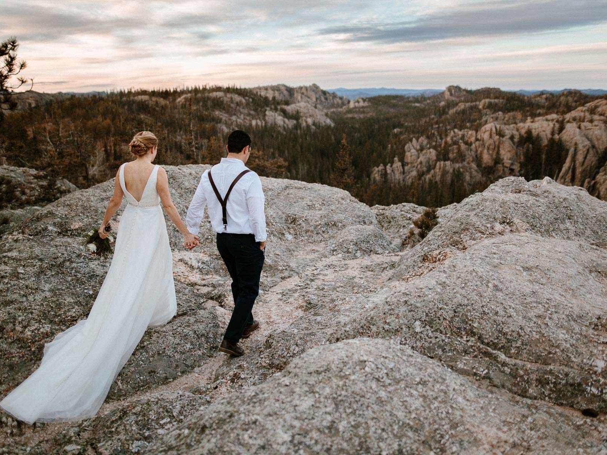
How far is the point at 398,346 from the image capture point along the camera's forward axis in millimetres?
4671

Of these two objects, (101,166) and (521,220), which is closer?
(521,220)

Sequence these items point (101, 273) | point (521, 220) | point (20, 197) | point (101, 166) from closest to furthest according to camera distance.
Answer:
1. point (101, 273)
2. point (521, 220)
3. point (20, 197)
4. point (101, 166)

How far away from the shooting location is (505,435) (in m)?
3.62

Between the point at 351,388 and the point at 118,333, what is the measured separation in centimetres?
375

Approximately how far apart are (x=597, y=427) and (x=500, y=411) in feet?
3.28

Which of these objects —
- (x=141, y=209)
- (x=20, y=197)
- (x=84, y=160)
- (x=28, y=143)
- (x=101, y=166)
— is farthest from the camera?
(x=101, y=166)

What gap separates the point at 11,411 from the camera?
4586mm

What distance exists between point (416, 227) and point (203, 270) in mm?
8807

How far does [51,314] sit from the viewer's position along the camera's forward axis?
680cm

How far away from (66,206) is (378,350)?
9857mm

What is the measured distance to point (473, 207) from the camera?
1035 centimetres

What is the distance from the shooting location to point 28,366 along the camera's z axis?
5.82 meters

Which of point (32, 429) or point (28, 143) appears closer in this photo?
point (32, 429)

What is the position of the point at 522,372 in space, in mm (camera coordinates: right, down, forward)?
(2772, 1839, 4567)

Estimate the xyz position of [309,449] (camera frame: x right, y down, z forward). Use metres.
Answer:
(0.05, 1.92, 3.14)

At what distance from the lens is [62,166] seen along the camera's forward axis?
111ft

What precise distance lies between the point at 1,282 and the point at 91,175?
41269 millimetres

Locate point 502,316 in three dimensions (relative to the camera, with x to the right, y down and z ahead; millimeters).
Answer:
(2997, 1345, 5431)

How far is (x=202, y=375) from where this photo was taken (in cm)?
586

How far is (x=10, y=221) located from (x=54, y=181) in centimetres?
668

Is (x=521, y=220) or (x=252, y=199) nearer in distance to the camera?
(x=252, y=199)

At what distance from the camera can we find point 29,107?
15.1m
